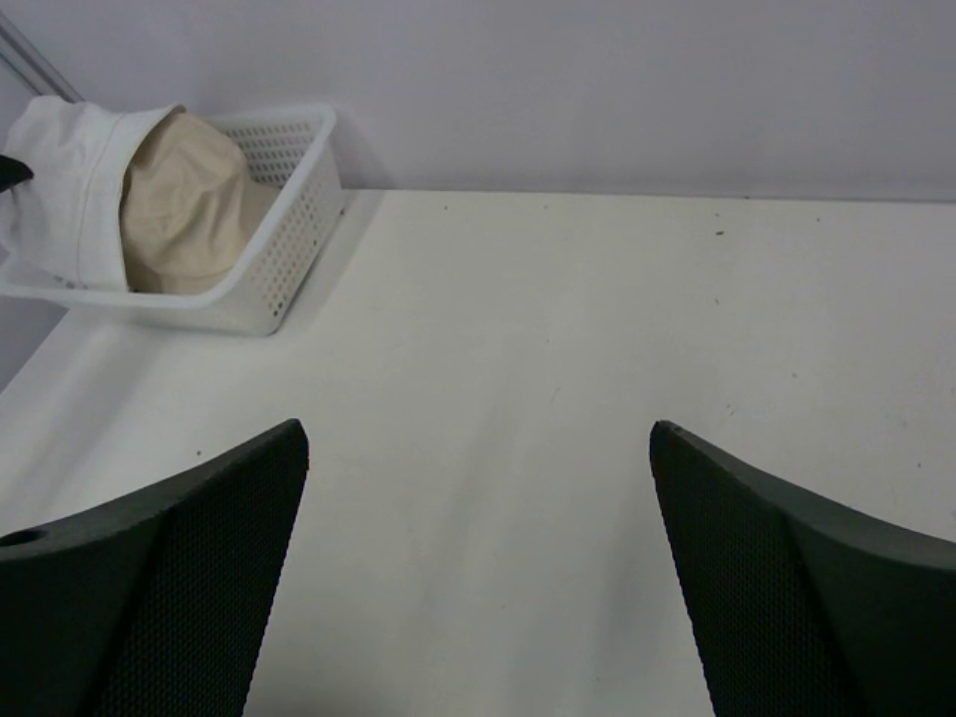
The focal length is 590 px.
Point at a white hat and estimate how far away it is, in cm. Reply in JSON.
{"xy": [78, 148], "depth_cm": 55.5}
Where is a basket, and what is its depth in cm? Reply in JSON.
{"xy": [284, 142], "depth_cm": 64.0}
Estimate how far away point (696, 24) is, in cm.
41.5
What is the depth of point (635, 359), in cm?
45.0
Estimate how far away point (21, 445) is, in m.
0.610
